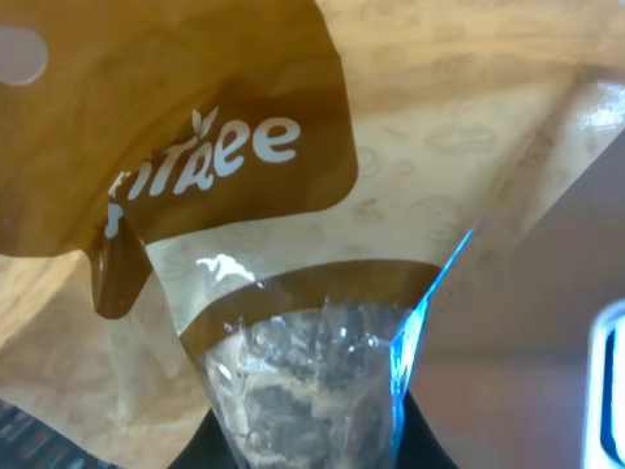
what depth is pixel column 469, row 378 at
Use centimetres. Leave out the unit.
31.9

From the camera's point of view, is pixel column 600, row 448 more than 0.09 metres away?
yes

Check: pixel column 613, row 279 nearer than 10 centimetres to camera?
no

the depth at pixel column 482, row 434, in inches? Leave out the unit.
11.7

